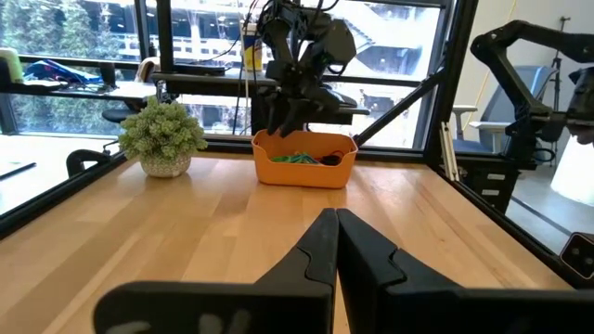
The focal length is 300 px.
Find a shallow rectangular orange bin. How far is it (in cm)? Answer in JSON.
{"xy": [318, 144], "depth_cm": 67.8}
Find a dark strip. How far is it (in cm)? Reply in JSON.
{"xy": [522, 204], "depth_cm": 265.2}
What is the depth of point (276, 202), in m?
0.516
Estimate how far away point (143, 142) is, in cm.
50.6
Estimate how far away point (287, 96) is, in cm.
59.7
